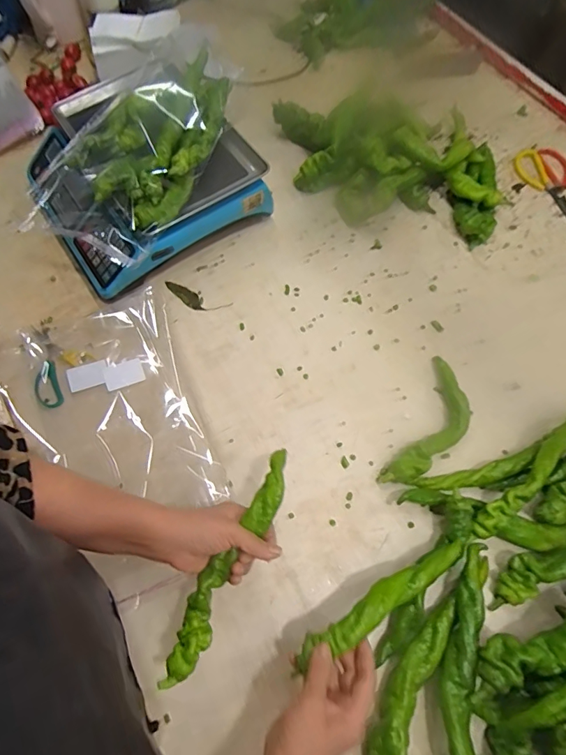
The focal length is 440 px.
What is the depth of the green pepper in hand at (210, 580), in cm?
48.1
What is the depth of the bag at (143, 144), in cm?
65.7
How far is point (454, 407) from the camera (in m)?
0.60
